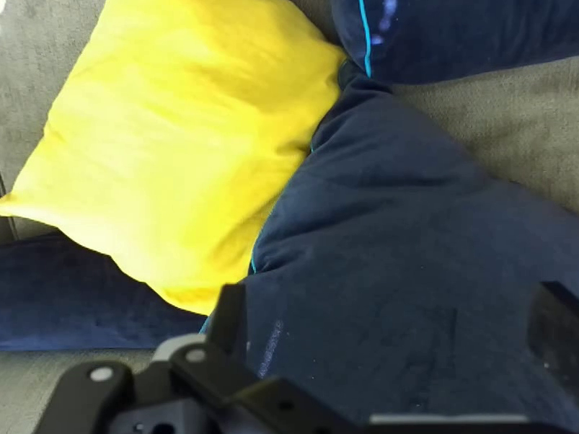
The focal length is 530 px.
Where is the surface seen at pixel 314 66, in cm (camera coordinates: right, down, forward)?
(2.8, -16.3, 58.0)

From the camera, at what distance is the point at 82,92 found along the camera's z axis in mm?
601

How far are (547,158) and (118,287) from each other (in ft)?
1.871

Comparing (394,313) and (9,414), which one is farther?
(9,414)

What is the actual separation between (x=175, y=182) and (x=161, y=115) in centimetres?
7.1

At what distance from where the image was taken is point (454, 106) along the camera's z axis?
0.668 metres

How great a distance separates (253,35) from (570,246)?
1.308 ft

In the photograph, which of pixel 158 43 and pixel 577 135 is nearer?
pixel 158 43

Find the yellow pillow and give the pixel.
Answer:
(181, 136)

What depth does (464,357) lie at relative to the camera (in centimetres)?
46.1

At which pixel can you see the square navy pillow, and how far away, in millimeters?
(425, 258), 486 millimeters

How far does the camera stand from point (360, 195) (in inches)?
20.14

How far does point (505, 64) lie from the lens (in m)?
0.567

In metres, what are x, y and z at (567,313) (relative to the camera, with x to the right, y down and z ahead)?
(0.073, 0.025, 0.139)

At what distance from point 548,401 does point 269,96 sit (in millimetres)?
393

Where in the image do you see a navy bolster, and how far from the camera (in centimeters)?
(68, 298), 68.6 centimeters

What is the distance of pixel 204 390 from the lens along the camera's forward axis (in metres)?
0.102

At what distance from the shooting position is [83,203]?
60.7 centimetres

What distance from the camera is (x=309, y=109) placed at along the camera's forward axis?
569mm

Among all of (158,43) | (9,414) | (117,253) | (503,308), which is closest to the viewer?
(503,308)
